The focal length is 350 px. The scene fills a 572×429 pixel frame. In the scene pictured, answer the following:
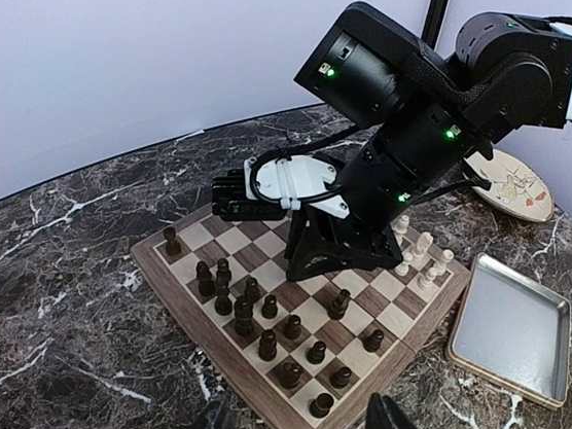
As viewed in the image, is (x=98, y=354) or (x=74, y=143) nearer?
(x=98, y=354)

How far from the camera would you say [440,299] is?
13.96 inches

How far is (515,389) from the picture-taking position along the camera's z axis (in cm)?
29.5

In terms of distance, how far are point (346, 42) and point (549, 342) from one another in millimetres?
425

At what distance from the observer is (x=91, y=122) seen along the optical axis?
48.7 cm

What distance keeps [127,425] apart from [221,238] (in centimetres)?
22.2

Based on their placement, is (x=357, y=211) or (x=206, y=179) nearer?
(x=357, y=211)

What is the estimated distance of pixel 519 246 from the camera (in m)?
0.459

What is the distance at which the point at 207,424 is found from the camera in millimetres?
74

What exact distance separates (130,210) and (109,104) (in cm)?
18.4

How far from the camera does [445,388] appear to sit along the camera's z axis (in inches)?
12.01

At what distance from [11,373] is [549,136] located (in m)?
0.956

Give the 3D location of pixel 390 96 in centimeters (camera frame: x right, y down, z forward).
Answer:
(6.2, -7.2, 19.9)

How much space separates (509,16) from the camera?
171mm

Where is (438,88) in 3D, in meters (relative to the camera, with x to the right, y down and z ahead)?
(0.089, -0.074, 0.185)

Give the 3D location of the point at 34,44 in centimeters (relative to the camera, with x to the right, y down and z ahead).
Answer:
(-34.1, -23.3, 35.8)

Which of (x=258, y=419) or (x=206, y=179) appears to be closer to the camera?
(x=258, y=419)

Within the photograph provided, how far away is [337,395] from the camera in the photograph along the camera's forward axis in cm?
27.6

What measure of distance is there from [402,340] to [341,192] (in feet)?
0.546

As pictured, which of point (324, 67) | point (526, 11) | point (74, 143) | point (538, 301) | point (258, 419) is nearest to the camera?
point (324, 67)

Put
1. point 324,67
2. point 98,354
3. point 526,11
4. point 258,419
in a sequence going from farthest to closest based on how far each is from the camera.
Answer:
point 526,11
point 98,354
point 258,419
point 324,67

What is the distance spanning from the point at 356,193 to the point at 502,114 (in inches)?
4.63

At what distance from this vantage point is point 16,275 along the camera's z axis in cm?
34.9
